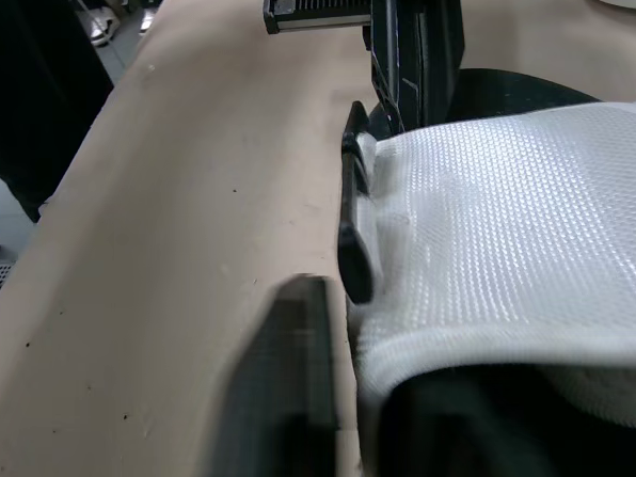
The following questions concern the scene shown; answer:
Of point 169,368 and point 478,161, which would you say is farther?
point 169,368

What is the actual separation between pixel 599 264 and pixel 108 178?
0.689ft

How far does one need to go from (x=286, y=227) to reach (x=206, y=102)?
0.109 meters

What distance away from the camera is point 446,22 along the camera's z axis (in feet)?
0.430

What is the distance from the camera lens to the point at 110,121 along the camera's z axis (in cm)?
24.0

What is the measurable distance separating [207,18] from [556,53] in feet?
0.734

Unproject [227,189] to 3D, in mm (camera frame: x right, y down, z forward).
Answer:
(-41, -22, 190)

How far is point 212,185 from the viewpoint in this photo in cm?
19.4

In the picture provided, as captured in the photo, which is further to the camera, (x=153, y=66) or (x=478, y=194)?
(x=153, y=66)

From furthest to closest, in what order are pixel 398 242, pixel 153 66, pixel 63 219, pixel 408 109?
pixel 153 66 > pixel 63 219 > pixel 408 109 > pixel 398 242

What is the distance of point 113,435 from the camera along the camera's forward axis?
0.128 m

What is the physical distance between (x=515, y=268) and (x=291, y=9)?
14.3 centimetres

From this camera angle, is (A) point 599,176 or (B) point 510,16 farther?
(B) point 510,16

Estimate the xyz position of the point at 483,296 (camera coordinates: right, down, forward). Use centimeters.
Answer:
(2.6, 0.9, 6.6)

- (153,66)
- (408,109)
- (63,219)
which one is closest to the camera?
(408,109)

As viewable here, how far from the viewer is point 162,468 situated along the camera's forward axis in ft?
0.391

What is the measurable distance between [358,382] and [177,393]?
92 millimetres

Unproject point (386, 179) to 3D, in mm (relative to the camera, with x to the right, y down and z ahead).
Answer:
(15, -13, 94)

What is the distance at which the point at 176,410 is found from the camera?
0.130m

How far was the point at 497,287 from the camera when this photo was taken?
67mm

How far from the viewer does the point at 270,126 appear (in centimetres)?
21.4

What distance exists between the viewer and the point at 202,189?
0.193 metres

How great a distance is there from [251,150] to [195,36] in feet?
0.434
